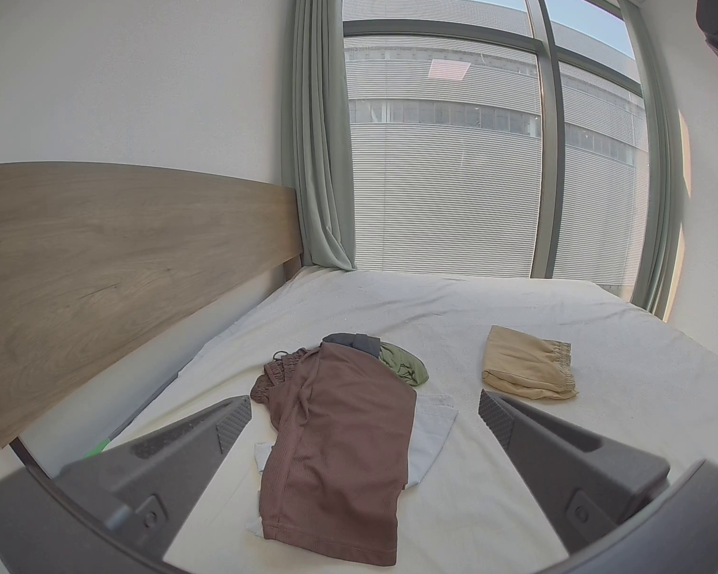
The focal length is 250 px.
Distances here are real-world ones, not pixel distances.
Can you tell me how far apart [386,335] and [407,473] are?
443mm

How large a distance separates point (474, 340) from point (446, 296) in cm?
39.1

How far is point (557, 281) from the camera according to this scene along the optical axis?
4.313 ft

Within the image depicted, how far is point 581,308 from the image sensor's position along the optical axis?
0.890 m

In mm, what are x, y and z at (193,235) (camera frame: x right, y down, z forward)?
(-460, -140, 592)

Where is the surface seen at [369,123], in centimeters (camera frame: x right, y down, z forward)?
(6.2, -101.2, 133.1)

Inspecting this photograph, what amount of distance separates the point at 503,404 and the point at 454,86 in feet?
5.974

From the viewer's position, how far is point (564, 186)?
3.916ft

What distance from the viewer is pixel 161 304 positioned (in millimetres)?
488

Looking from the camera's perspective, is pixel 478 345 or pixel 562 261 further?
pixel 562 261

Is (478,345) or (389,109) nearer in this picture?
(478,345)

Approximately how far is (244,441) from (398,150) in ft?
5.122

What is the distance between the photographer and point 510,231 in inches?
57.45

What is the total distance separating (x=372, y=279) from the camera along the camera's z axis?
1.281 metres

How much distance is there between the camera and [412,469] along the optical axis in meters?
0.322

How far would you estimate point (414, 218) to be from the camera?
148.4 centimetres

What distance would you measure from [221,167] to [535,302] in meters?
1.405

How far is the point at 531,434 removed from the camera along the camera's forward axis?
0.196 feet

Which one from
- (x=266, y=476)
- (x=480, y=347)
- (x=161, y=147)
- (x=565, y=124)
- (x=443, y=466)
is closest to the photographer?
(x=266, y=476)

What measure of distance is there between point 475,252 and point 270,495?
1.622 m

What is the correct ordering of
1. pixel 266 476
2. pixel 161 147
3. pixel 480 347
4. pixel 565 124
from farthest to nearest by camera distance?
pixel 565 124
pixel 480 347
pixel 161 147
pixel 266 476

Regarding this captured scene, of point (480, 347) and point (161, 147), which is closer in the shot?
point (161, 147)

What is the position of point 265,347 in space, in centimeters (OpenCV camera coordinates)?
(-25.1, 16.3, 62.6)
